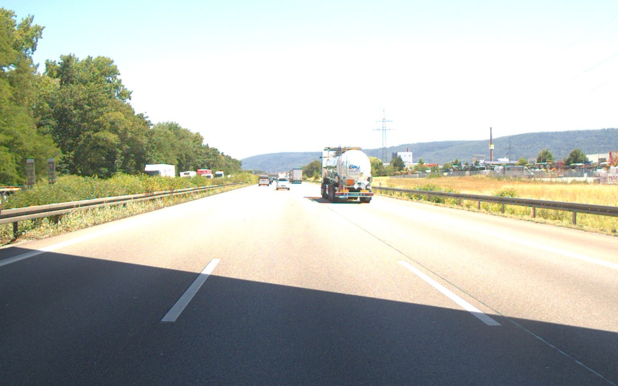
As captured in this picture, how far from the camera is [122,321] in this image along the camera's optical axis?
754cm

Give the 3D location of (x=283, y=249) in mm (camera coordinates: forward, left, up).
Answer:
(15198, 529, -1139)

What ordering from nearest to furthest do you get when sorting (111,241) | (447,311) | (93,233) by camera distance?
(447,311) < (111,241) < (93,233)

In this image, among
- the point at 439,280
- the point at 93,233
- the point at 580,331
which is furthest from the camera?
the point at 93,233

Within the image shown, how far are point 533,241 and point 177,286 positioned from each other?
434 inches

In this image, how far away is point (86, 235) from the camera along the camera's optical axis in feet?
59.1

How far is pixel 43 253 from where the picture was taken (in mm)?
13975

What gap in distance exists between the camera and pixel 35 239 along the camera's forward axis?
57.2 feet

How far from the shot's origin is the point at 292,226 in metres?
22.0

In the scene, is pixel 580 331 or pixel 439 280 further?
pixel 439 280

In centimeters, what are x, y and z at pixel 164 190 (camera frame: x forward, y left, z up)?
(3782, 766, 11)

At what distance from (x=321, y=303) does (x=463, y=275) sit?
3.55 meters

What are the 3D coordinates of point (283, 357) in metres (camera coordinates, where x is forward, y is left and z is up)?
(6.12, 0.21, -1.33)

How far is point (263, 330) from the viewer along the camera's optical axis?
23.6 ft

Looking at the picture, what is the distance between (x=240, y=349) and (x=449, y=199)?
39.9m

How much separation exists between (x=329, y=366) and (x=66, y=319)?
323cm

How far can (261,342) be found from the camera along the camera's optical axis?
665cm

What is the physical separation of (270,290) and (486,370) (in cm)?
441

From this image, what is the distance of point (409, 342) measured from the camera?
265 inches

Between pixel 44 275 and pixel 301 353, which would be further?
pixel 44 275

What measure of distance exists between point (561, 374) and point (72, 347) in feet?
13.6

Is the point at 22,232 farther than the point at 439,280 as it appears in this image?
Yes

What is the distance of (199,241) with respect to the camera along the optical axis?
1694 centimetres
